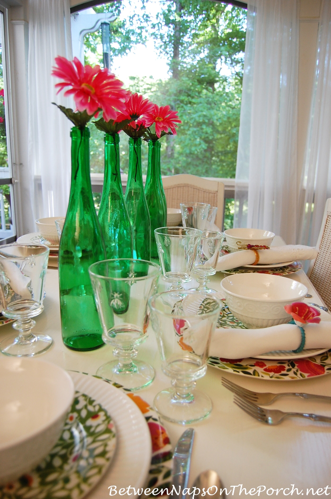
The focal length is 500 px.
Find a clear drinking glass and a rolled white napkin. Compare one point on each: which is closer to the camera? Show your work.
Clear drinking glass: at (125, 316), depth ≈ 66.2 cm
Rolled white napkin: at (266, 256), depth ≈ 108.8 cm
Depths: 66.2 < 108.8
Answer: clear drinking glass
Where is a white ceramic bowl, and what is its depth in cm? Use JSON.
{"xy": [261, 298], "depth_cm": 88.4}
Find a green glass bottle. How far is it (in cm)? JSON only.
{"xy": [80, 254], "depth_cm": 75.5}
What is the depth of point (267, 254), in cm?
109.1
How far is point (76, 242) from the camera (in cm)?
75.3
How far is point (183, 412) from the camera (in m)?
0.599
